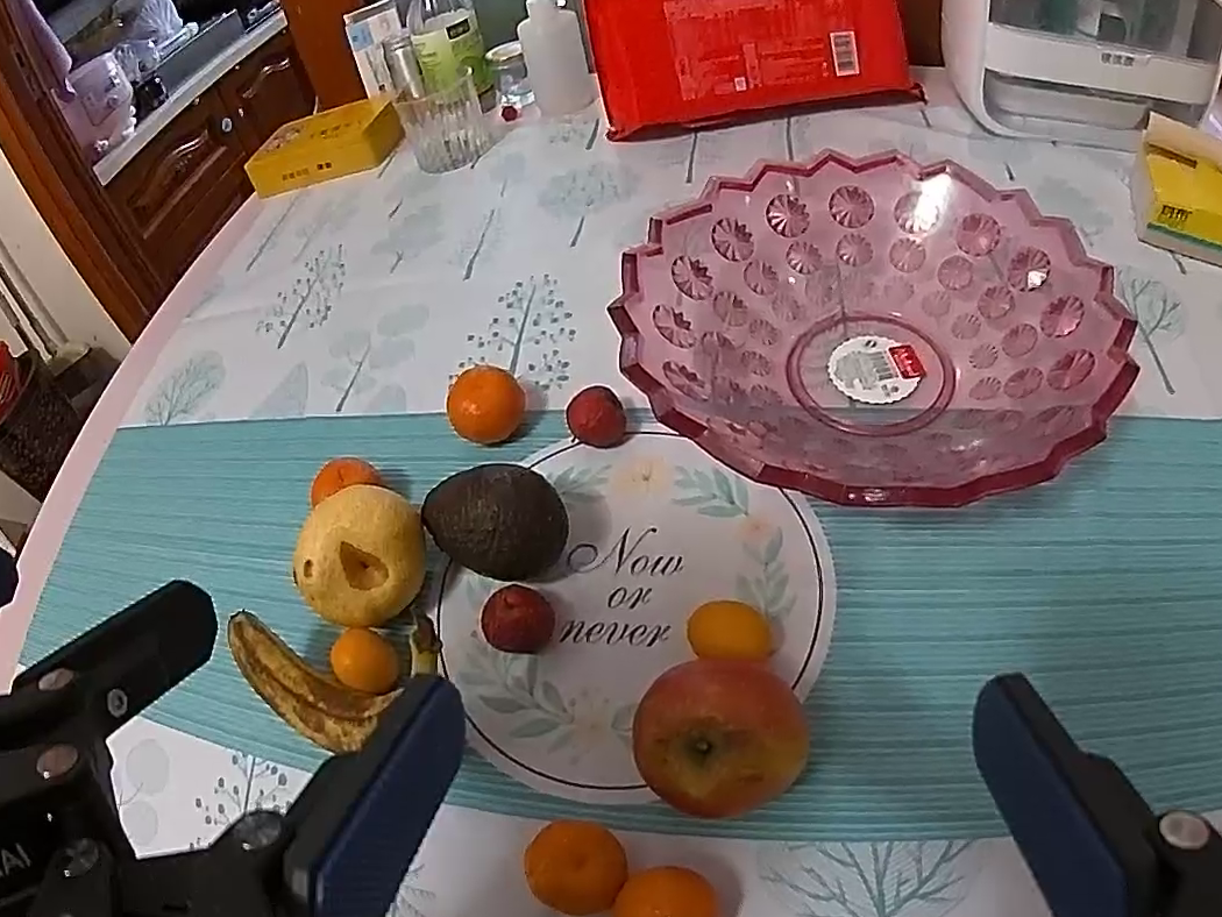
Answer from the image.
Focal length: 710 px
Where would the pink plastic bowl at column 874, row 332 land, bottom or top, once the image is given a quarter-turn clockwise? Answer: bottom
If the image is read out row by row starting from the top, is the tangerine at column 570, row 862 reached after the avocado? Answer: yes
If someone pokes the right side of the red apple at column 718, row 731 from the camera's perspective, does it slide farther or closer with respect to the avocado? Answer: closer
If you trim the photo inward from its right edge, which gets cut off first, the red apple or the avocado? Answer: the red apple
